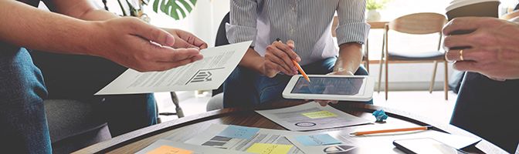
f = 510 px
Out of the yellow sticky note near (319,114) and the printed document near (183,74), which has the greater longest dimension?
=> the printed document
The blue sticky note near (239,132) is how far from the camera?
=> about 0.980 metres
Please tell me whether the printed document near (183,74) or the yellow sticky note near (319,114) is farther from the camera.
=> the yellow sticky note
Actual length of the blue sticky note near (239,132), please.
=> about 0.079 metres
